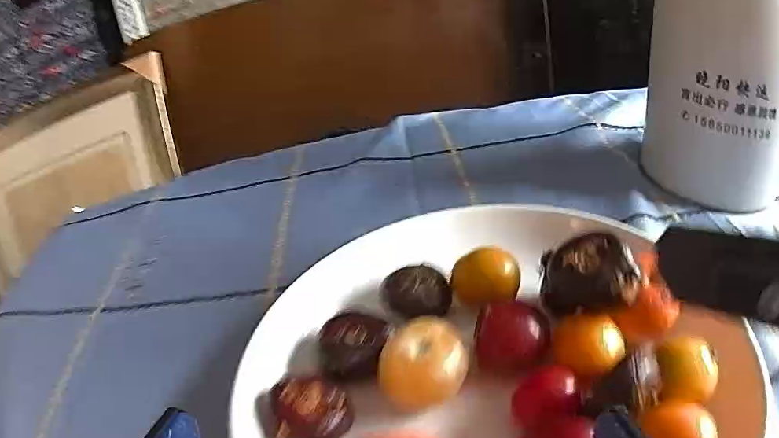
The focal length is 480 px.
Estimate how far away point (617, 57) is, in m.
0.95
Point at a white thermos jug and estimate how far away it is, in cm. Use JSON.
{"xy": [722, 89], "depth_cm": 27.9}
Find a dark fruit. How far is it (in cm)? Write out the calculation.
Pixel: (417, 291)
Opposite edges: (381, 294), (451, 288)
Size in the image = √((451 - 381)² + (294 - 288)²) = 70 px
Real size ≈ 3.9 cm
Distance = focal length · real size / size in the image = 480 · 3.9 / 70 = 26.7 cm
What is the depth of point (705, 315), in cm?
22.0
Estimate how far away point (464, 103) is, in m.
1.06
